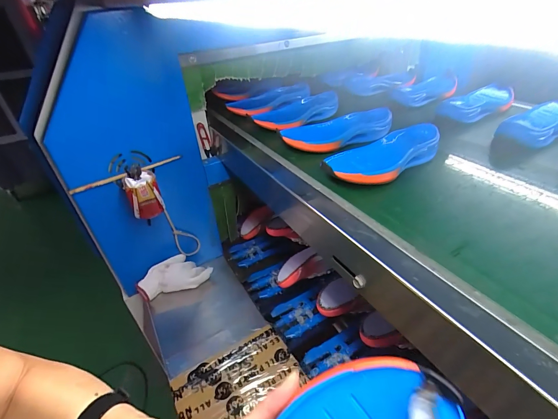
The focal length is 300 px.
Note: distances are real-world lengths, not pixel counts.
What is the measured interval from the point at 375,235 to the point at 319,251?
1.497 ft

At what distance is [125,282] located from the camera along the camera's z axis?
77.9 centimetres

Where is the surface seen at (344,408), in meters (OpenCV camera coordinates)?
(0.047, 0.142, 0.214)

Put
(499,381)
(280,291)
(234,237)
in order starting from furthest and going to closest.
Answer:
(234,237) > (280,291) > (499,381)

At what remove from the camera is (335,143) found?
22.38 inches

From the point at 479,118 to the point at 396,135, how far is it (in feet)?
0.869

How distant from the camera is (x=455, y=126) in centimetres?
64.6

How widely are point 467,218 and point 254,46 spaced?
1.783ft

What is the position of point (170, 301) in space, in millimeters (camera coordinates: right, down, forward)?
(-291, 247, 802)

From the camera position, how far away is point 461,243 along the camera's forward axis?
36.6 cm

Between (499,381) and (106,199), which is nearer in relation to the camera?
(499,381)

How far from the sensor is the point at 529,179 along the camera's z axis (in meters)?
0.468

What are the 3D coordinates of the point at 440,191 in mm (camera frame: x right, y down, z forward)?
(247, -27, 456)

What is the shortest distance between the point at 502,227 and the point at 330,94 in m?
0.496

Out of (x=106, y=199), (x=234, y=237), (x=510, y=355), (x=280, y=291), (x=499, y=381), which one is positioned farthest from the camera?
(x=234, y=237)

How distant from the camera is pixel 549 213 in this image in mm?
404

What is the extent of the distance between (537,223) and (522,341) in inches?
8.04

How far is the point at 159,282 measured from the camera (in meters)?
0.764

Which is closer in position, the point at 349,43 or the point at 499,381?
the point at 499,381

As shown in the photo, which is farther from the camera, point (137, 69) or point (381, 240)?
point (137, 69)

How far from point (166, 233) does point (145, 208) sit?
0.140 metres

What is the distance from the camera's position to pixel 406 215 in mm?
418

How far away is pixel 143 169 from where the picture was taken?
2.102ft
